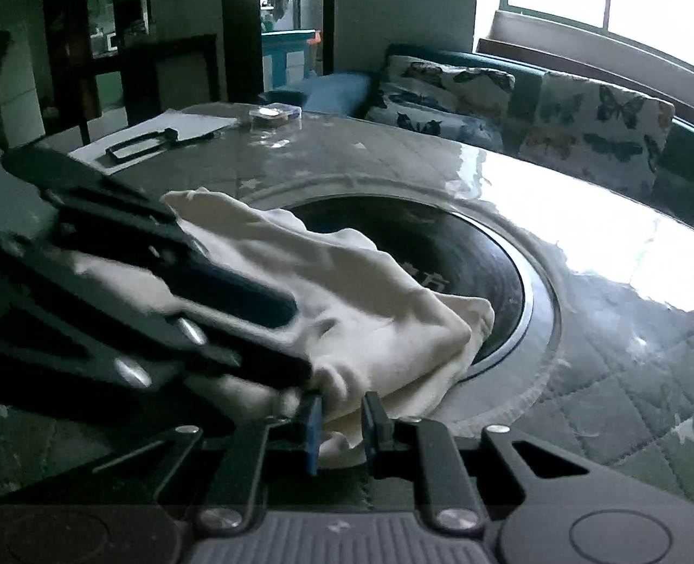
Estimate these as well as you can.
(1) Verify: the garment at (339, 297) has smaller depth from the camera than the clipboard at (149, 142). Write 1 for yes and 0 for no.
Solution: 1
(2) Give me the range from the camera to the surface at (283, 21). Answer in a sentence.
Solution: That's 339.2 cm.
(3) What depth would a depth sensor at the camera report for the surface at (623, 535)? Answer in a sentence.
Solution: That's 4.2 cm.
(4) Of the two, the surface at (477, 353) and the surface at (354, 450), which is closest to the camera? Answer in a sentence.
Solution: The closer one is the surface at (354, 450).
(5) I'm wondering how far the garment at (339, 297) is from the clipboard at (149, 142). Tell me briefly.
Solution: Best guess: 48.3 cm.
(6) Quick one: the surface at (518, 476) nearer the lens than the surface at (514, 405)? Write 1 for yes and 0 for no.
Solution: 1
